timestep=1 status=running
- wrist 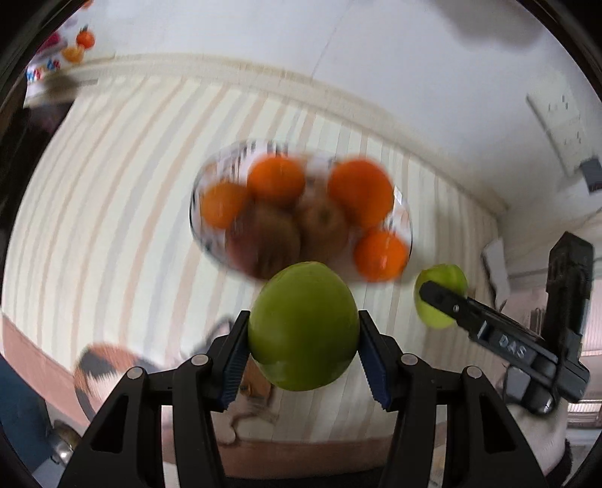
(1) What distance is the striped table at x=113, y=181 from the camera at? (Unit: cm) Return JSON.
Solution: {"result_cm": 21.1}
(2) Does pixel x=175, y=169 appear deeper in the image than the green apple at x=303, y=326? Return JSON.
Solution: {"result": true}
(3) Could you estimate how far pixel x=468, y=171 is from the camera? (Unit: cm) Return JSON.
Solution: {"result_cm": 35.8}
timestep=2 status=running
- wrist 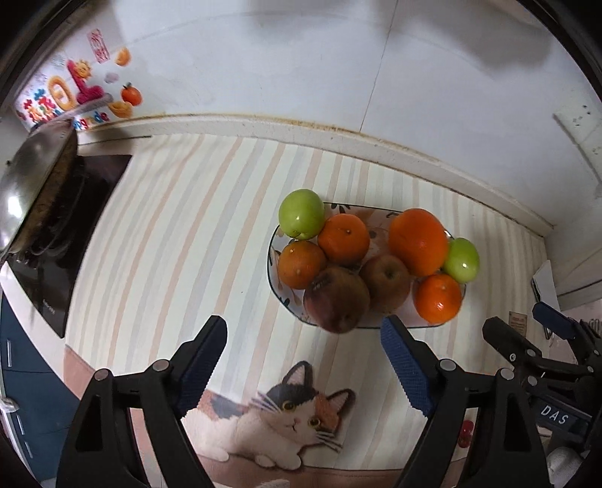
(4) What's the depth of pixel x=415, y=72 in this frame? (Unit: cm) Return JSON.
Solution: {"result_cm": 19.3}
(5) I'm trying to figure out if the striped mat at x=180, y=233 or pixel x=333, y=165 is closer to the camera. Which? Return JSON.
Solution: {"result": "striped mat at x=180, y=233"}
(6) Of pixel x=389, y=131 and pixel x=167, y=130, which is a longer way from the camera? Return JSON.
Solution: {"result": "pixel x=167, y=130"}
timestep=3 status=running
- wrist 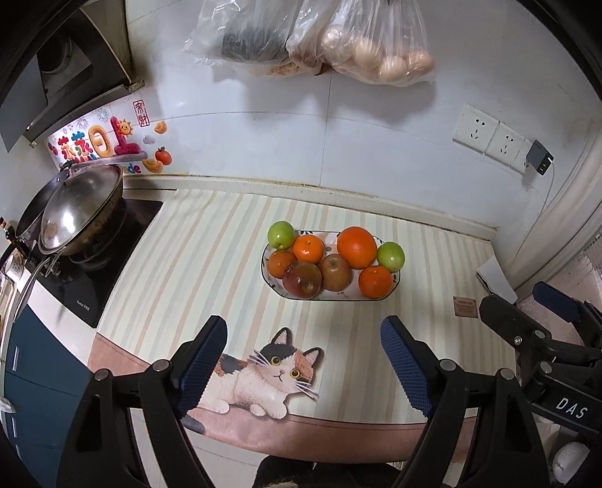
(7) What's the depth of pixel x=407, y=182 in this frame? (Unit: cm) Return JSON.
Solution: {"result_cm": 48.2}
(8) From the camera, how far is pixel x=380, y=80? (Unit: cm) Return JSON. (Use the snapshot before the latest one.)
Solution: {"result_cm": 22.4}
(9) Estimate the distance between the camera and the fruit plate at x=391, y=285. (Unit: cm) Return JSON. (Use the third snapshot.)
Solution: {"result_cm": 40.4}
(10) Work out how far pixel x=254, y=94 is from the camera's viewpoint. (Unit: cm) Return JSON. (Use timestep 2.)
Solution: {"result_cm": 28.7}
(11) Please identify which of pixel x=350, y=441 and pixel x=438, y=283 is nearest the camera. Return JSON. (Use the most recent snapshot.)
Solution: {"result": "pixel x=350, y=441"}
